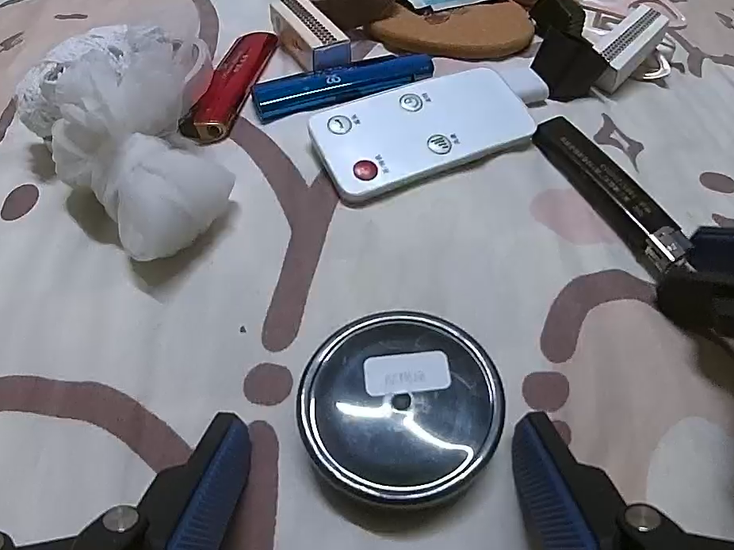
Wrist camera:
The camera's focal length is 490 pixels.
(1) What's the grasp width for the round black tin seen at column 399, row 416?
Solution: About 0.048 m across.
(2) Hey, which is nearer the camera, the round black tin seen at column 399, row 416 or the white remote seen at column 422, row 133?
Solution: The round black tin is the nearer one.
(3) What's the 3D distance the round black tin seen at column 399, row 416 to the white remote seen at column 422, row 133?
Solution: 0.107 m or so.
